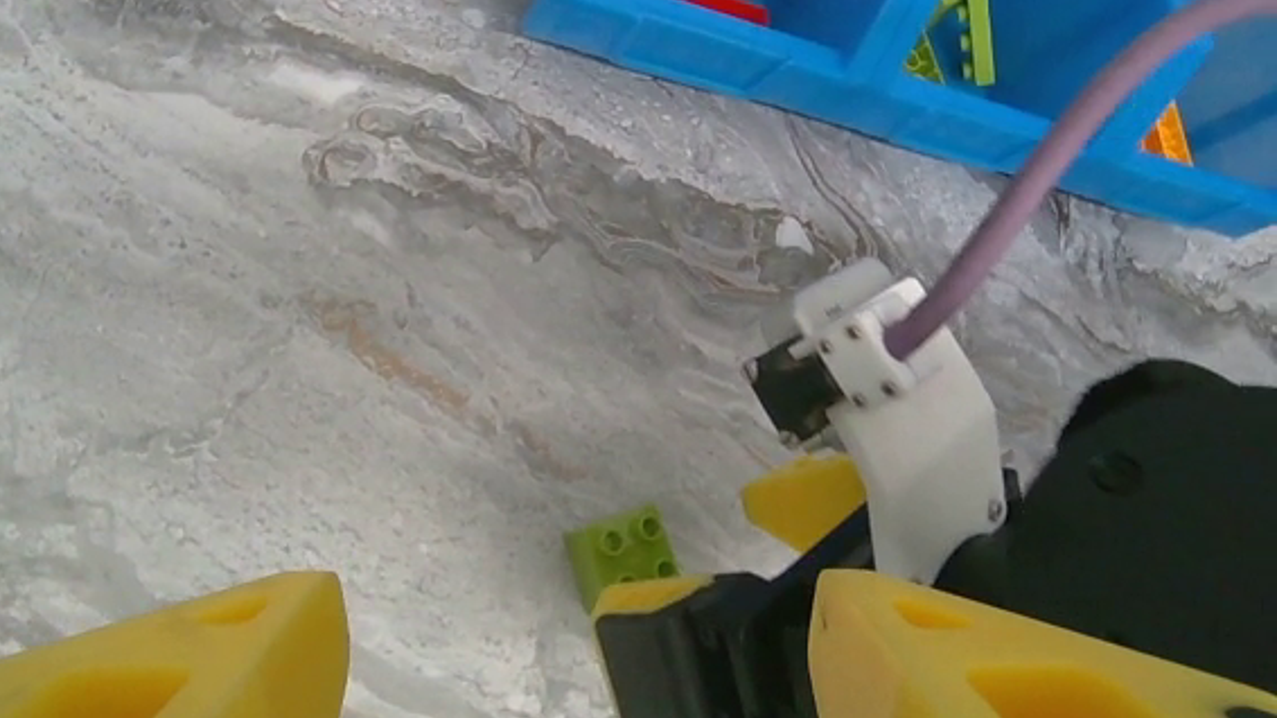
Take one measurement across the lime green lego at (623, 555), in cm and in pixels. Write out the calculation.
Actual size ≈ 3.5 cm
Edges: (577, 572), (668, 539)
Size in pixels = √((668 - 577)² + (572 - 539)²) = 97 px
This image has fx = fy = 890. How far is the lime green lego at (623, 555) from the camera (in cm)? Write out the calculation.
Distance = focal length · actual size / size in pixels = 890 · 3.5 / 97 = 32.1 cm
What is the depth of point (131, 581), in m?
0.271
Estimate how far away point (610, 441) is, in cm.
34.9
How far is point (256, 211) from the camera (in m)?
0.326
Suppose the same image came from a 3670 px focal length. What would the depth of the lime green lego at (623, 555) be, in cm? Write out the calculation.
Distance = focal length · actual size / size in pixels = 3670 · 3.5 / 97 = 132.4 cm
